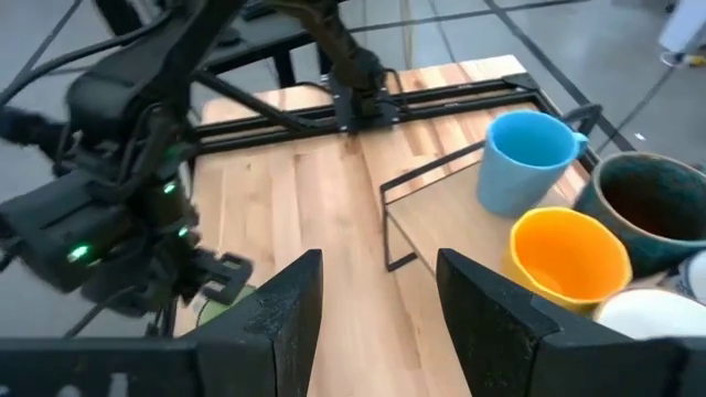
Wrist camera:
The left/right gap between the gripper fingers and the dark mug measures 26.6 cm to the right.
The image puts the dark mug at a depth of 33.5 cm.
